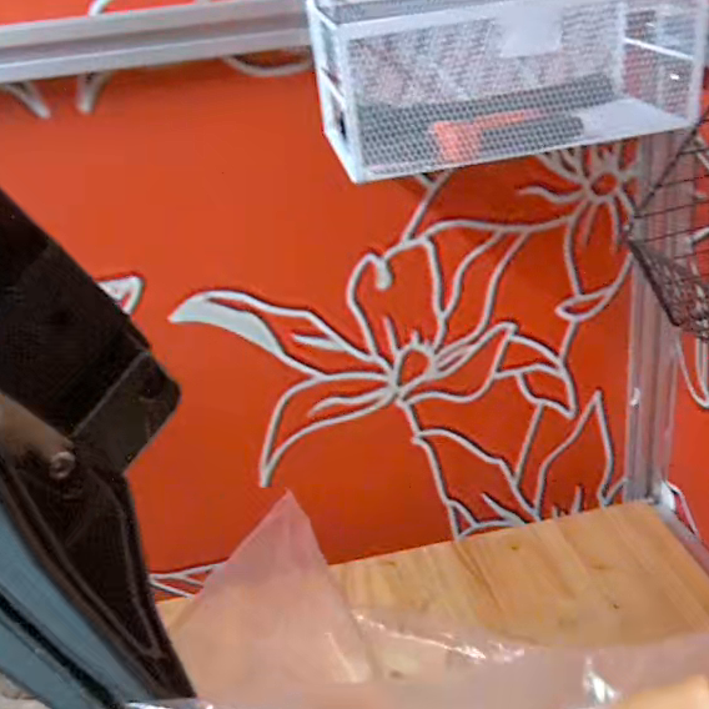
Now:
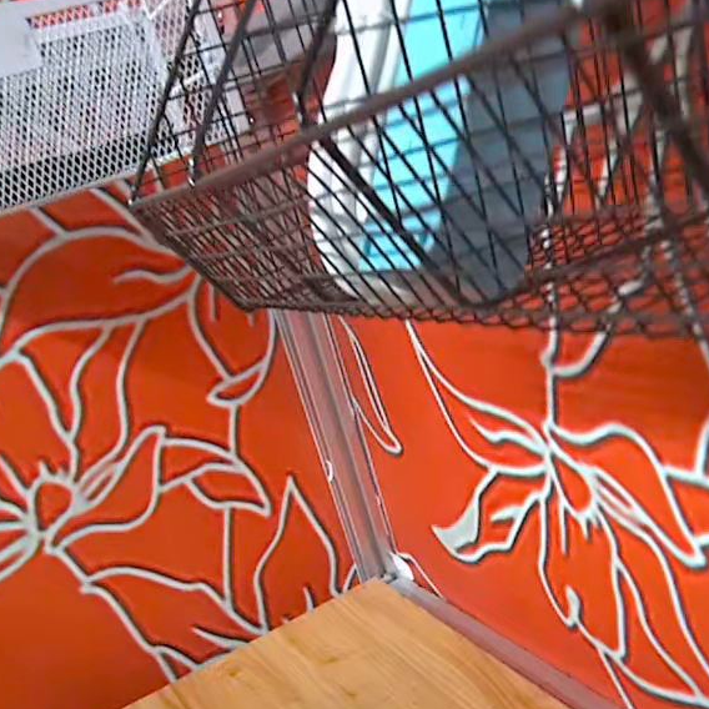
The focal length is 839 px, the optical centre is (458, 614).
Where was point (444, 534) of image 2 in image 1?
out of view
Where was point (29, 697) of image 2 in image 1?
[353, 512]
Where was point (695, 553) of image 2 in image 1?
out of view
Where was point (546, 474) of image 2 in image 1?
out of view
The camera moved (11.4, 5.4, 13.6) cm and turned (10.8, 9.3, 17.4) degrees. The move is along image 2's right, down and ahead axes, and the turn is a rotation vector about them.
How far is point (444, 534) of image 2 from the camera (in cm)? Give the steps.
In image 1: out of view, so can't triangulate
Depth ≈ 69.2 cm
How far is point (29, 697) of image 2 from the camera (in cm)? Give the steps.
In image 1: (353, 512)
Lens distortion: small, but non-square pixels can throw off triangulation
Depth ≈ 70.3 cm
